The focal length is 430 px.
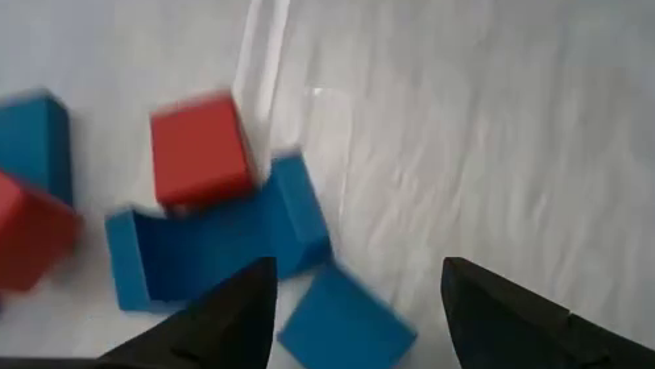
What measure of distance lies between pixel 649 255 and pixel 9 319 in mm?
215

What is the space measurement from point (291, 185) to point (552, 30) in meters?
0.124

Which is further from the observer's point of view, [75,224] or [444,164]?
[444,164]

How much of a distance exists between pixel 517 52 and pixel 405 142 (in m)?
0.058

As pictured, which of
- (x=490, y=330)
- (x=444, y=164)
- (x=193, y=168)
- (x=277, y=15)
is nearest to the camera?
(x=490, y=330)

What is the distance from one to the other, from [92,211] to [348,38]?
0.120 meters

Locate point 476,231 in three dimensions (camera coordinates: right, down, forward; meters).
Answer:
(0.050, 0.016, 0.144)

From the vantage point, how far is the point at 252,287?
0.084 m

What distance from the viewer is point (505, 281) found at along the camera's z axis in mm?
90

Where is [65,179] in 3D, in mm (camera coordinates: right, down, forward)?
(-98, -2, 154)

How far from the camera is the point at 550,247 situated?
0.463ft

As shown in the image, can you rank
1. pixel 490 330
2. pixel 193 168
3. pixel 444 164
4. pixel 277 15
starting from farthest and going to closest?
pixel 277 15 > pixel 444 164 > pixel 193 168 > pixel 490 330

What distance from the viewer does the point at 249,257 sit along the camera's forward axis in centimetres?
13.4

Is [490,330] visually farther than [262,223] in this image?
No

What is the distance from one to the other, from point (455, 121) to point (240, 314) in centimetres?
11.5

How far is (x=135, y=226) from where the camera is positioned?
0.393 ft

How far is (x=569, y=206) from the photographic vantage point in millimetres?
146

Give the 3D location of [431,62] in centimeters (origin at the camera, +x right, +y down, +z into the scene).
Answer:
(4.0, -4.7, 16.9)

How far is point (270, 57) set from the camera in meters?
0.174

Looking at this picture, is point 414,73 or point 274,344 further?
point 414,73

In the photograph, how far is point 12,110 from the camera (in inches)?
6.05

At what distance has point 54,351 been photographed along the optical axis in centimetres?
13.7

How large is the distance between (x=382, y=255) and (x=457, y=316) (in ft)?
0.163
